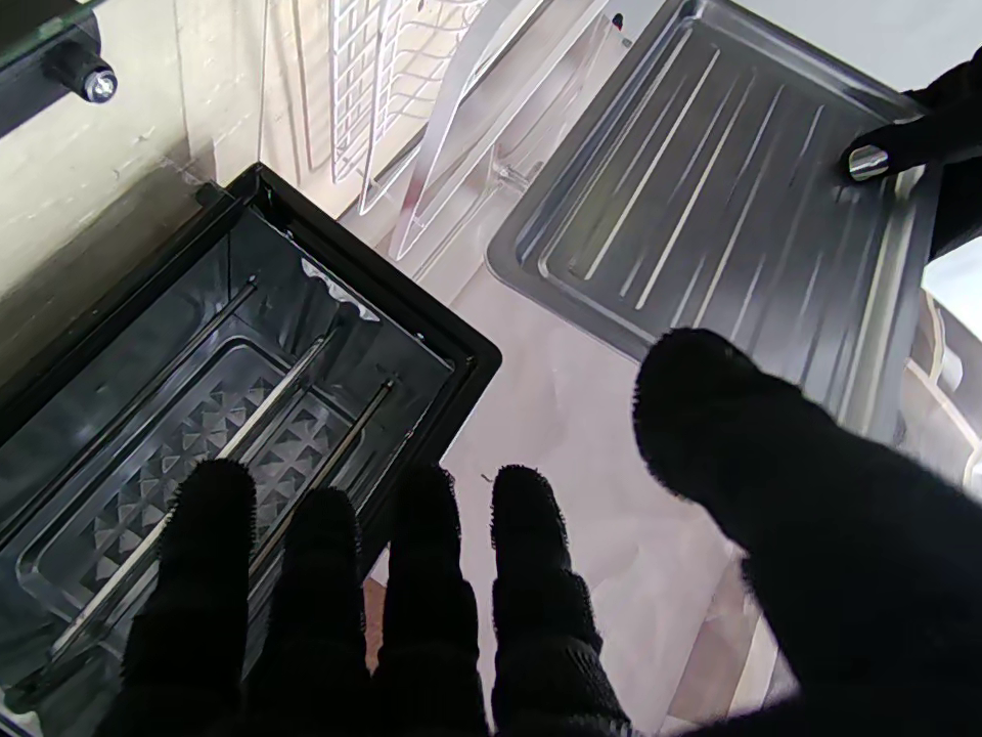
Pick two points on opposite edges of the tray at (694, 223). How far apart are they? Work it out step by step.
Actual span ≈ 16.8 cm
Edge pixels: (577, 124), (916, 307)
Span in pixels = √((916 − 577)² + (307 − 124)²) = 385 px
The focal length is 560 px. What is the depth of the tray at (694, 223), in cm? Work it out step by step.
Depth = focal length × actual span / span in pixels = 560 × 16.8 / 385 = 24.4 cm
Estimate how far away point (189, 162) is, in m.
0.283
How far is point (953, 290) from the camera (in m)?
0.946
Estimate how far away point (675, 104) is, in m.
0.264
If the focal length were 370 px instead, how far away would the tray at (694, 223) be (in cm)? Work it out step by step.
Depth = focal length × actual span / span in pixels = 370 × 16.8 / 385 = 16.1 cm
